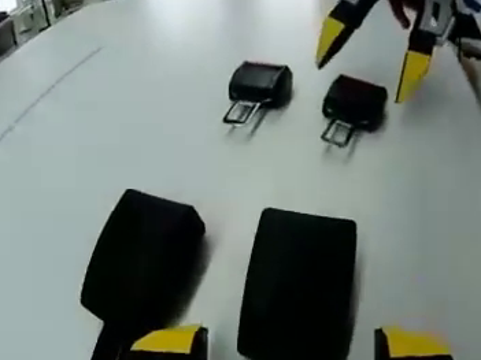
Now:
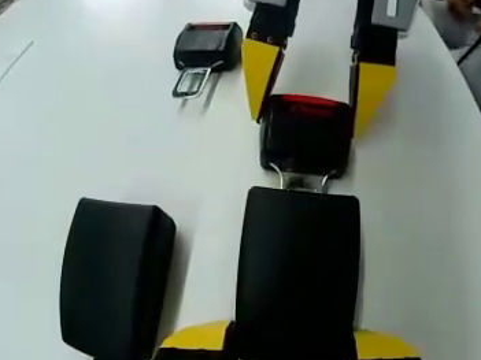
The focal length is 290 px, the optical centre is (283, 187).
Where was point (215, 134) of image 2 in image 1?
[255, 161]
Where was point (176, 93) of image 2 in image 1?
[226, 120]
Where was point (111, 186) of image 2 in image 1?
[154, 188]
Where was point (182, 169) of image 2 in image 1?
[220, 185]
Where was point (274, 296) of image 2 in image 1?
[276, 299]
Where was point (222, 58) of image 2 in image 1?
[271, 96]
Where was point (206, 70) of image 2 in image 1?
[255, 104]
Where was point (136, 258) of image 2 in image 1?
[164, 246]
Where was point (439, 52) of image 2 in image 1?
[473, 112]
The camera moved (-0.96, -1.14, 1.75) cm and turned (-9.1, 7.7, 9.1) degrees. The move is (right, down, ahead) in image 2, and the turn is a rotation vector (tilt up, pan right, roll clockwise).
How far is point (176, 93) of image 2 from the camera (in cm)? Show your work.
Same point in image 1: (226, 120)
Lens distortion: too large to triangulate
Estimated depth ≈ 19.0 cm
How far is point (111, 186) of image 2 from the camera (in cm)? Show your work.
Same point in image 1: (154, 188)
Lens distortion: too large to triangulate
Estimated depth ≈ 15.8 cm
